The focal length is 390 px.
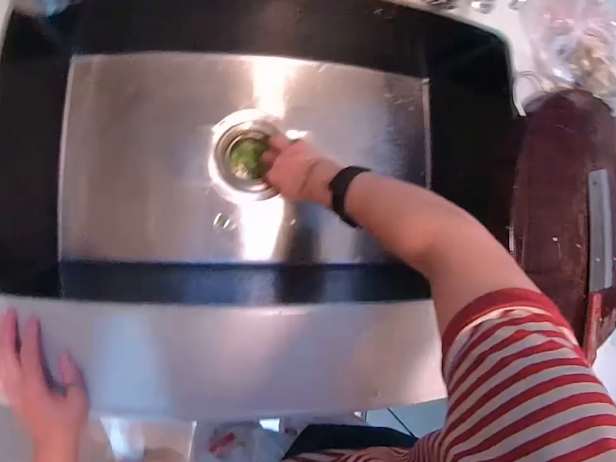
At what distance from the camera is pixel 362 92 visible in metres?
0.614

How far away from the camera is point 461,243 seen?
274mm

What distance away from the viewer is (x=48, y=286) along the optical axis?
479 mm

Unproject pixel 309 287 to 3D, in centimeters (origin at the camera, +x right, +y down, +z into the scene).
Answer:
(0.4, 11.8, 80.5)

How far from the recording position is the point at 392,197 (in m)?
0.352

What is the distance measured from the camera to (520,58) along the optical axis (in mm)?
435

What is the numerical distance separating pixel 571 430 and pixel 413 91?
59.7 cm

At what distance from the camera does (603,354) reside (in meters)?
0.575

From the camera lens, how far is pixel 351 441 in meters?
0.403

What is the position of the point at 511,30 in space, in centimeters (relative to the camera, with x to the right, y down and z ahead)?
(28.4, -27.1, 42.6)

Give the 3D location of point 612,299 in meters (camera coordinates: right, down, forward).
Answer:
(0.475, 0.102, 0.457)

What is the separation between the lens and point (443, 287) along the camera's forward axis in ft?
0.925

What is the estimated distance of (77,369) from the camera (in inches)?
12.40
